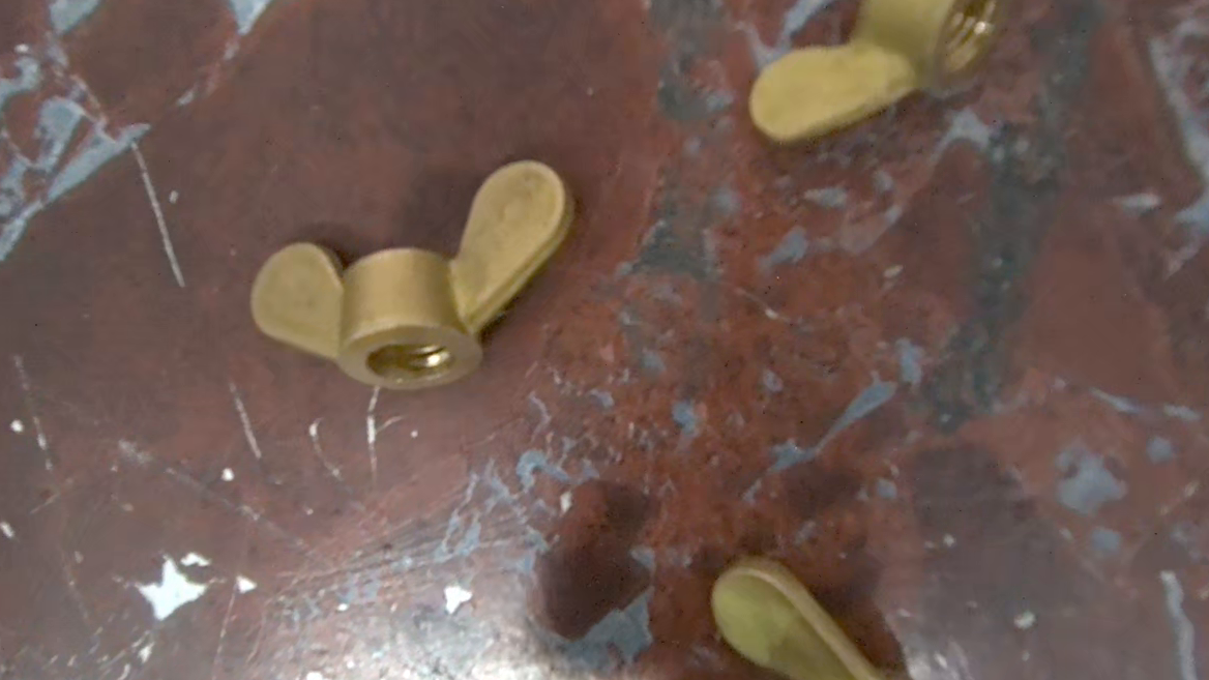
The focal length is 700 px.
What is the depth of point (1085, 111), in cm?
8.8
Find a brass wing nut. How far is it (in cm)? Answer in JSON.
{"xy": [392, 315], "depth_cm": 8.8}
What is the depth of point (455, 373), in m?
0.100
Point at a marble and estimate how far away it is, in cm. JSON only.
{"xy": [1131, 362], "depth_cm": 9.2}
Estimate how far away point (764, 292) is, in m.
0.098
